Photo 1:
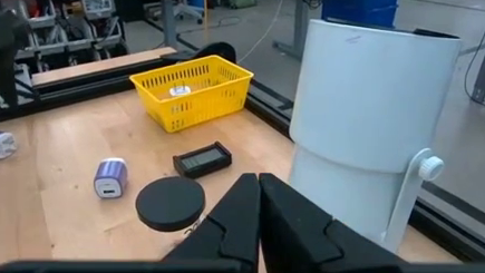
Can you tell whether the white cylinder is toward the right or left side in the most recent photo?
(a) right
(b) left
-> (a) right
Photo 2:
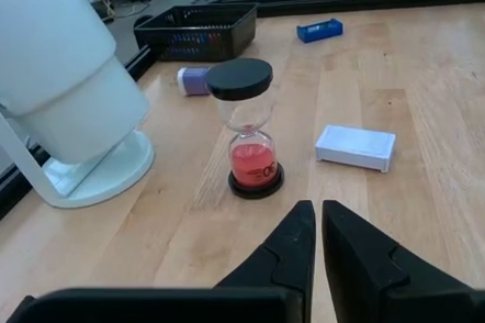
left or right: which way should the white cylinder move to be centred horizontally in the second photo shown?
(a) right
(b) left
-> (a) right
